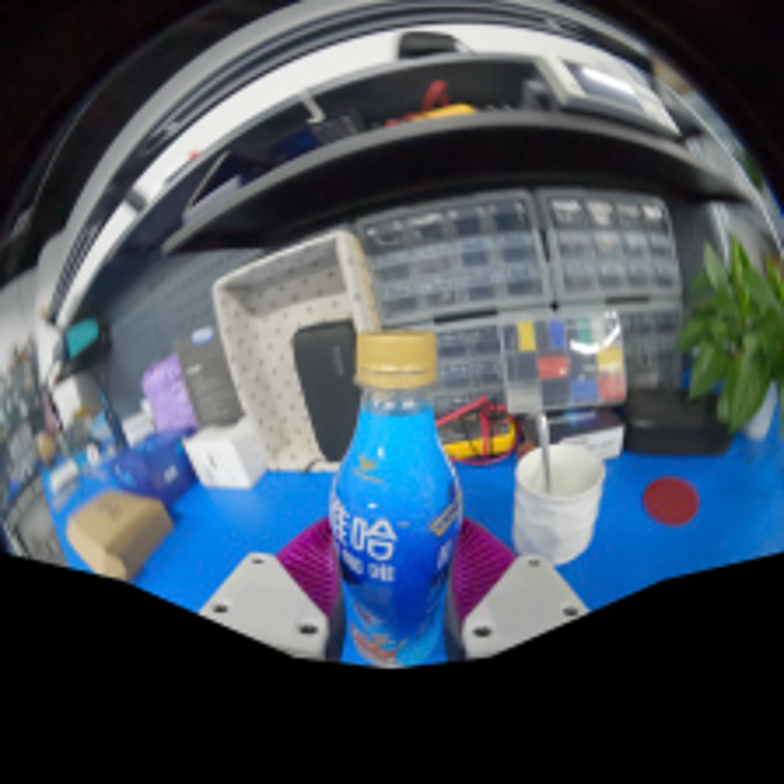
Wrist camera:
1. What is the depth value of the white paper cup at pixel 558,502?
19.2 cm.
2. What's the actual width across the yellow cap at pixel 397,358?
2.5 cm.
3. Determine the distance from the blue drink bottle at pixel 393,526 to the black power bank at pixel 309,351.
36.0 cm.
